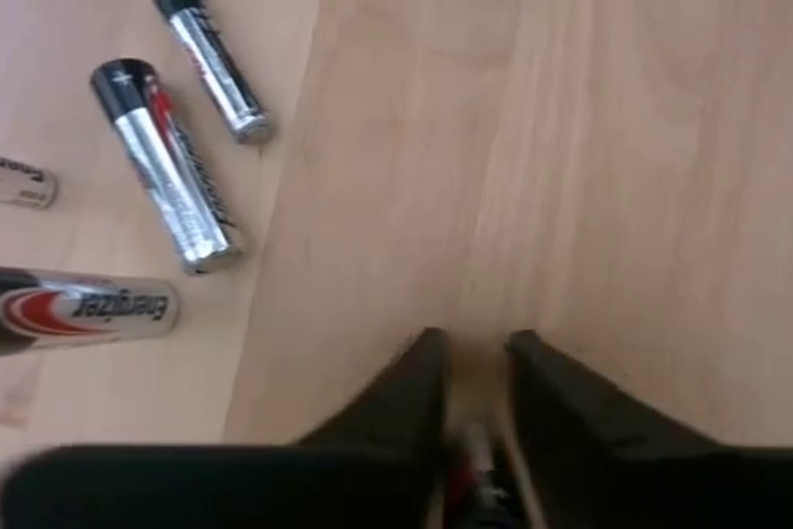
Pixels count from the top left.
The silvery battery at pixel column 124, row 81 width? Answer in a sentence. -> To grasp the silvery battery at pixel column 124, row 81, the gripper must open about 0.4 inches.
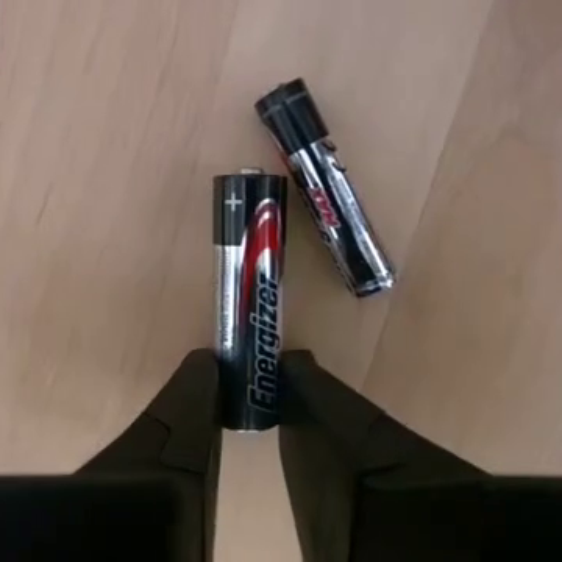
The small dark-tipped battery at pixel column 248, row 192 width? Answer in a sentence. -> To grasp the small dark-tipped battery at pixel column 248, row 192, the gripper must open about 0.4 inches.
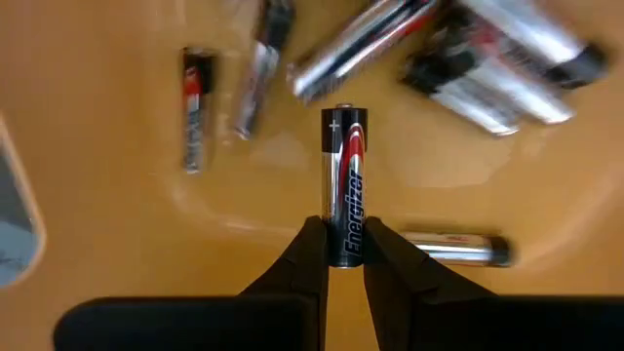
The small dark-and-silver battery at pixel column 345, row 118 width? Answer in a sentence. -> To grasp the small dark-and-silver battery at pixel column 345, row 118, the gripper must open about 0.5 inches.
